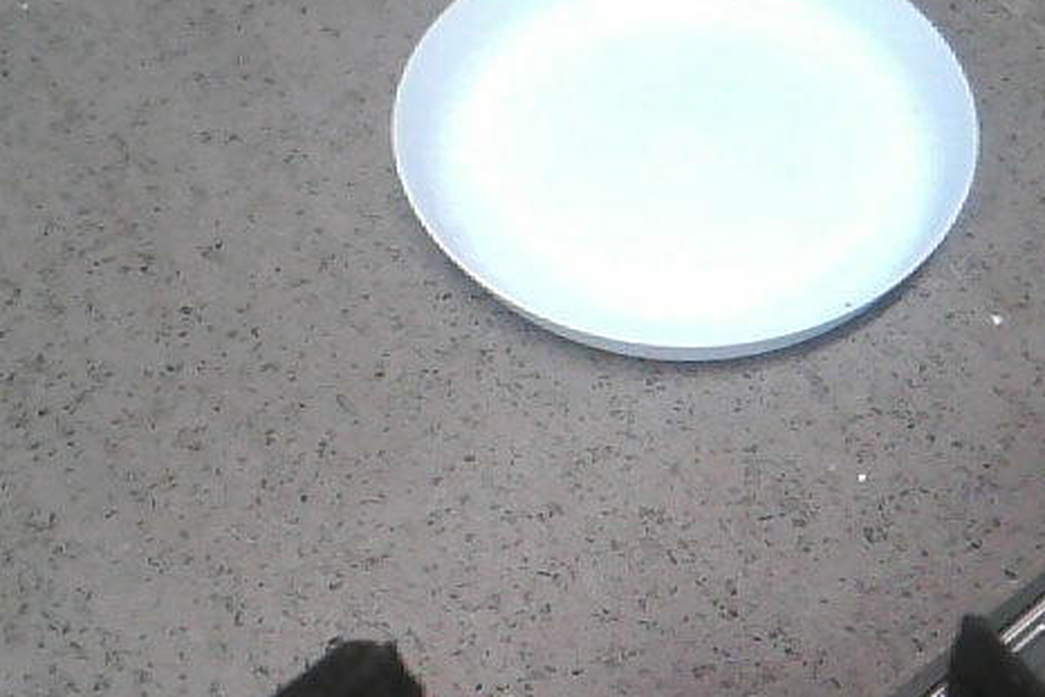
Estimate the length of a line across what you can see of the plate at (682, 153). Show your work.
Actual span ≈ 17.8 cm
Edge pixels: (398, 172), (974, 172)
Apparent span = 974 - 398 = 576 px
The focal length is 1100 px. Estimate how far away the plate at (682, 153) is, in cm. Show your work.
Depth = focal length × actual span / apparent span = 1100 × 17.8 / 576 = 34.0 cm
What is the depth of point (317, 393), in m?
0.320
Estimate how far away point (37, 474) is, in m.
0.305
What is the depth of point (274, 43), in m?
0.392
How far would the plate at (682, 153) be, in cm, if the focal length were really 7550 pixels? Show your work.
Depth = focal length × actual span / apparent span = 7550 × 17.8 / 576 = 233.3 cm
